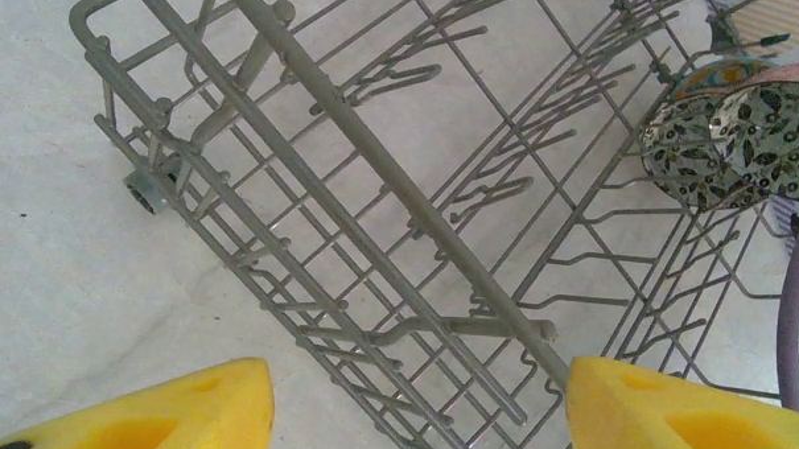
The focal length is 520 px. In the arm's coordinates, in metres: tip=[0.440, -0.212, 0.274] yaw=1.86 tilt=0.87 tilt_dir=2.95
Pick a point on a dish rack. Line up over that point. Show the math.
Dish rack: pixel (444, 289)
Spot straight below the gripper: (213, 358)
Error right in the picture: about 0.151 m
Error up in the picture: about 0.044 m
Picture right, in the arm's axes = (cos(yaw), sin(yaw)) = (cos(1.86), sin(1.86)) = (-0.285, 0.958)
Picture up, in the arm's axes = (-sin(yaw), cos(yaw)) = (-0.958, -0.285)
Move = error right * picture right + error up * picture up = 0.151 * (-0.285, 0.958) + 0.044 * (-0.958, -0.285) = (-0.085, 0.132) m
Goal = tip + move = (0.440, -0.212) + (-0.085, 0.132) = (0.355, -0.080) m
Distance to move = sqrt((-0.085)^2 + 0.132^2) = 0.157 m
Lined up before moving (within 0.02 m)? 0.157 >= 0.02, so no
